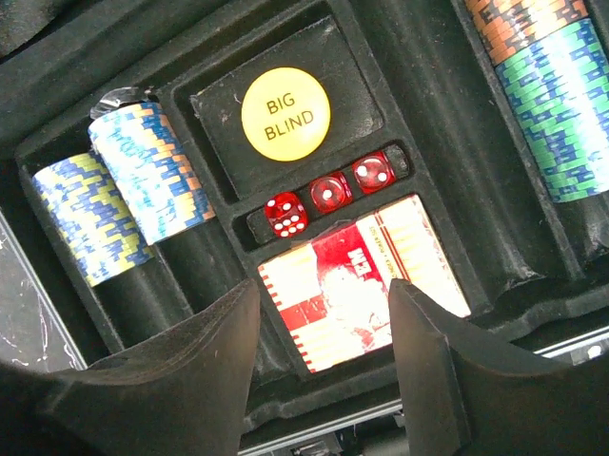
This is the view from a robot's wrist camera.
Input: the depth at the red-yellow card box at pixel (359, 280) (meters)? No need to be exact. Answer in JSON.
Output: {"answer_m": 0.21}
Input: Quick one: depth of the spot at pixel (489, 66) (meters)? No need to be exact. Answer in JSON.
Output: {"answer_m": 0.18}
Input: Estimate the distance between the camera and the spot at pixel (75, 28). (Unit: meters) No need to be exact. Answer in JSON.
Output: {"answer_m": 0.19}
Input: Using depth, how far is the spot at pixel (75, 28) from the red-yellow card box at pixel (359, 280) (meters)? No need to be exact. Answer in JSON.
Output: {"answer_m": 0.18}
